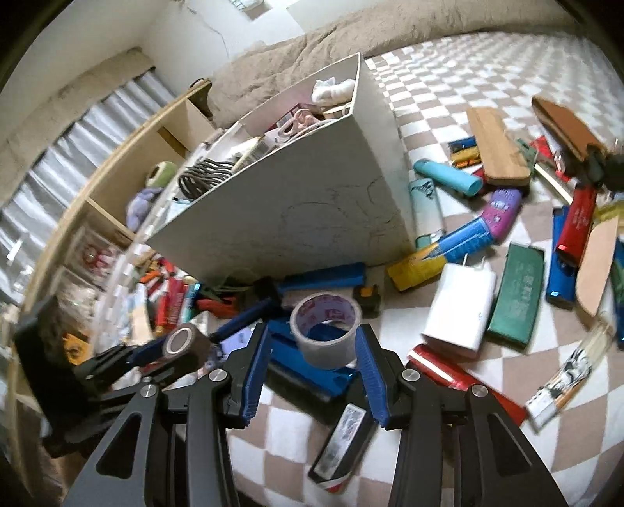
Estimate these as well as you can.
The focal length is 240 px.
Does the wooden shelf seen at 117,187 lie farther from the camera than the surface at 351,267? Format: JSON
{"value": true}
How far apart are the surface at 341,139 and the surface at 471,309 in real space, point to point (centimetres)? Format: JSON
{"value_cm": 10.9}
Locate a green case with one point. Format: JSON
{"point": [515, 288]}
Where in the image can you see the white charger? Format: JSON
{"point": [456, 312]}
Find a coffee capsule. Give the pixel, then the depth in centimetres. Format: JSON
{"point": null, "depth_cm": null}
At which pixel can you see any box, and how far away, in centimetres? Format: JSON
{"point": [296, 218], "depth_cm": 15.6}
